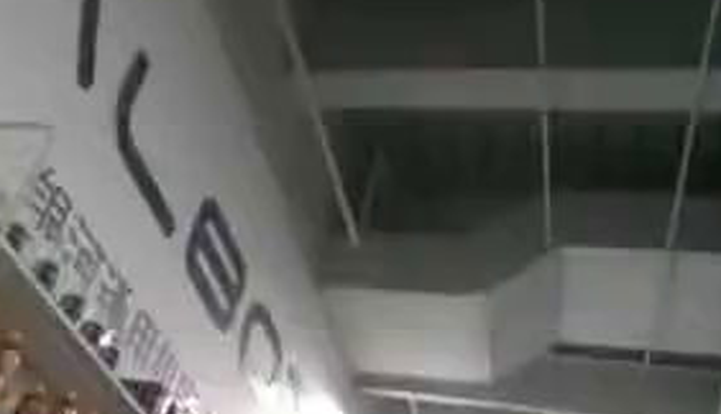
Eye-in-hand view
Query: Looking at this photo, what's the depth of the ceiling at (591, 65)? Use feet. Just the number.
Result: 12.9
Query: camera to pixel (320, 287) longer than camera to pixel (645, 6)? Answer yes or no.
Result: yes
Query: Which has the larger distance to the camera, pixel (625, 410) or pixel (259, 8)?
Result: pixel (625, 410)
Query: does pixel (167, 325) sit closer to the lens than pixel (251, 34) does
Answer yes or no.
Result: yes
Query: Find the distance between pixel (712, 136) and the camera. Use feet. Just the number.
Result: 15.9
Query: Measure how far the ceiling at (591, 65) and pixel (251, 34) are from each other. Use feet. Just the number.
Result: 5.1
